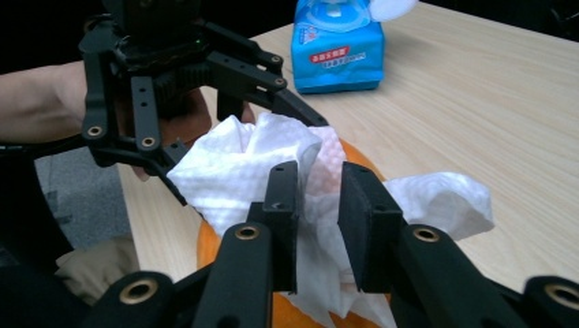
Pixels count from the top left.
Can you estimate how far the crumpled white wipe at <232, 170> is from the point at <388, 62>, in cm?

around 40.2 centimetres

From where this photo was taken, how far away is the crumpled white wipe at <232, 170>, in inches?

around 3.9 inches

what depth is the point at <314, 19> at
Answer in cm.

around 39.8 centimetres

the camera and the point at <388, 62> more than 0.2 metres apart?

yep

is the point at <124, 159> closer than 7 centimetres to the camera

nope

